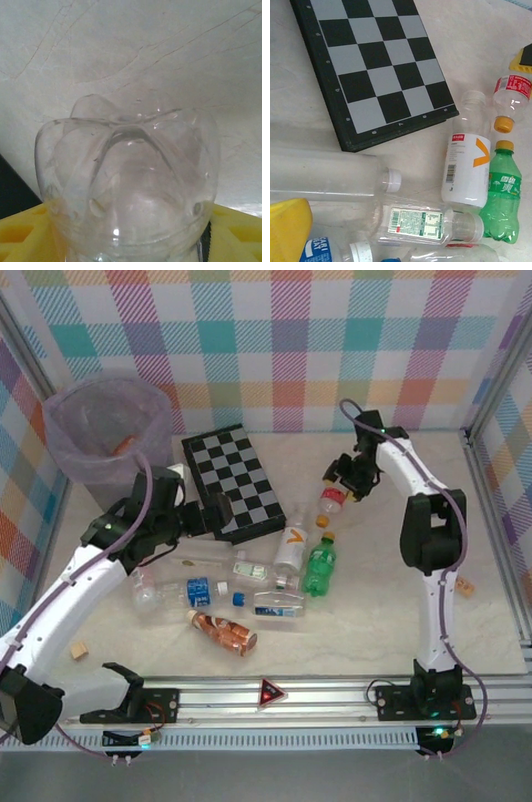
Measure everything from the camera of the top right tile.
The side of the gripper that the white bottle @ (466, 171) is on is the right.
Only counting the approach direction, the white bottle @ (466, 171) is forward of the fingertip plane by 18cm.
